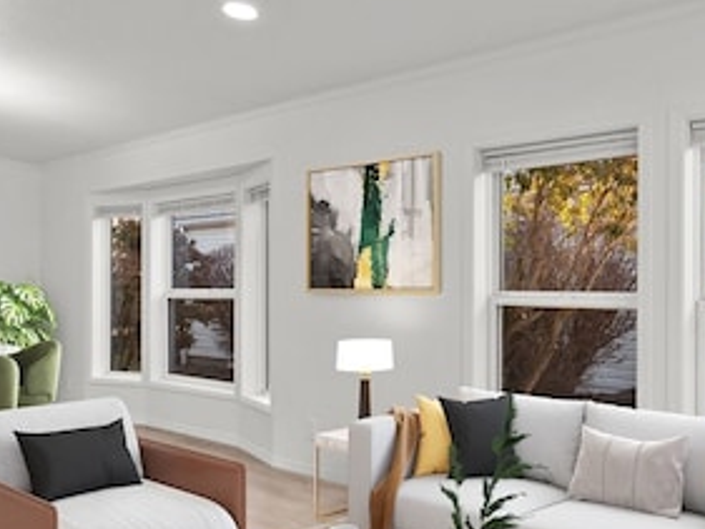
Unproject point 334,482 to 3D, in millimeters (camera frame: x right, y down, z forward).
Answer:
(-104, 1428, 5088)

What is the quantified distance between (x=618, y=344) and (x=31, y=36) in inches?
144

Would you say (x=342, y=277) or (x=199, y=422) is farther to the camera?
(x=199, y=422)

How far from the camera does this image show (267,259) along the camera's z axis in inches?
242

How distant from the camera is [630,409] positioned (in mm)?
3438

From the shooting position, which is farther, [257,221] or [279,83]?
[257,221]

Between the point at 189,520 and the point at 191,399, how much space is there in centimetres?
381

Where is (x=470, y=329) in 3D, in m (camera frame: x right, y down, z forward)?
(0.66, 0.37, 4.31)

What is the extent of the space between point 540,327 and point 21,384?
3807 millimetres

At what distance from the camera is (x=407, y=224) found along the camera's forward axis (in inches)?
182

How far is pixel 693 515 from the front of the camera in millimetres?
2973

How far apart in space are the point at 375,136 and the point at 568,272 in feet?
4.93

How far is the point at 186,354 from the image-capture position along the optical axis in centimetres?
704

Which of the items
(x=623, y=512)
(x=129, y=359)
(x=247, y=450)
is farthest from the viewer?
(x=129, y=359)

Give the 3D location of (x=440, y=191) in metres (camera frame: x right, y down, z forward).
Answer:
(0.51, -0.41, 4.46)

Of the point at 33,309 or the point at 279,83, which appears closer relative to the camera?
the point at 279,83

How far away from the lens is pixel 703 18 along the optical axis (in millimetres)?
3410

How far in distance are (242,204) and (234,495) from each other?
3.38 metres

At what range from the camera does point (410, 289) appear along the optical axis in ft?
15.1

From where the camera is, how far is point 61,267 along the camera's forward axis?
7962 mm

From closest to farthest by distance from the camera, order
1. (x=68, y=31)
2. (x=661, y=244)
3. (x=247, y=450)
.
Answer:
(x=661, y=244)
(x=68, y=31)
(x=247, y=450)

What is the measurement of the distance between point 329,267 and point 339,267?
0.09 metres

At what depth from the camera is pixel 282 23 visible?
411 cm
